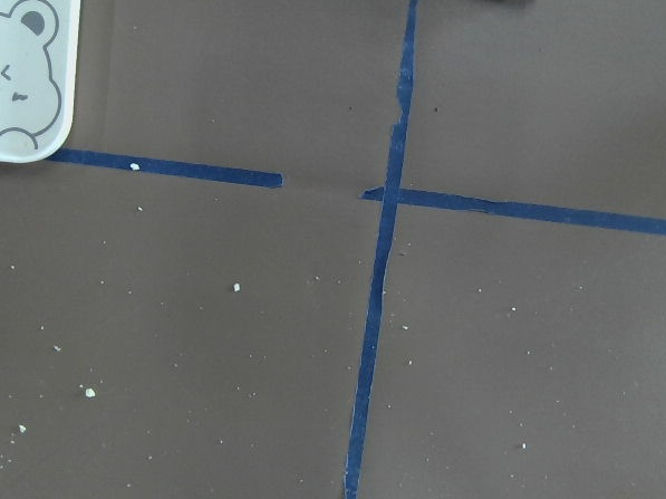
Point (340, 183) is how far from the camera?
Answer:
~13.3in
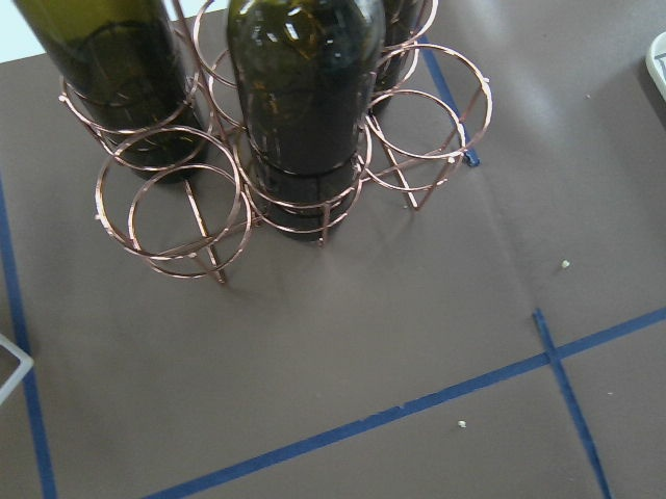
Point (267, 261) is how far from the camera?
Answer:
~16.0in
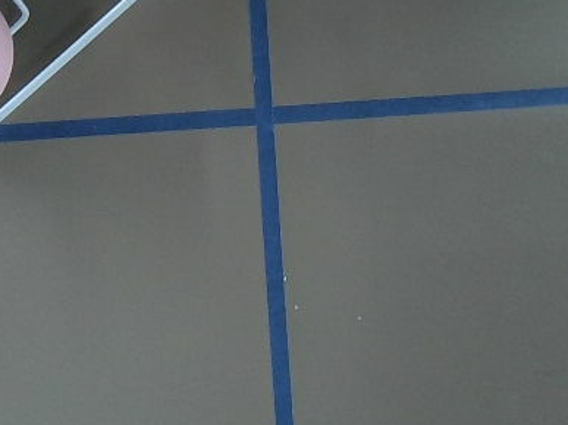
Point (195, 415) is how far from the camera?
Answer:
~15.1in
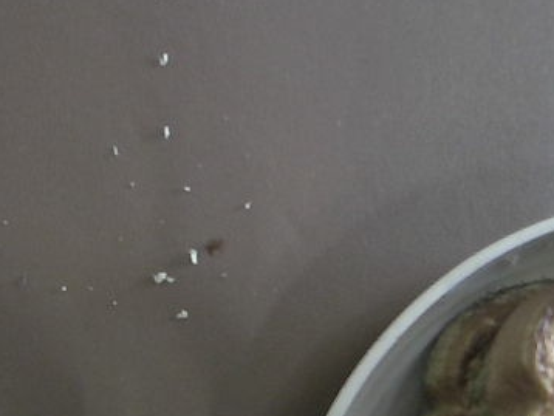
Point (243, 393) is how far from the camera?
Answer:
~7.4in
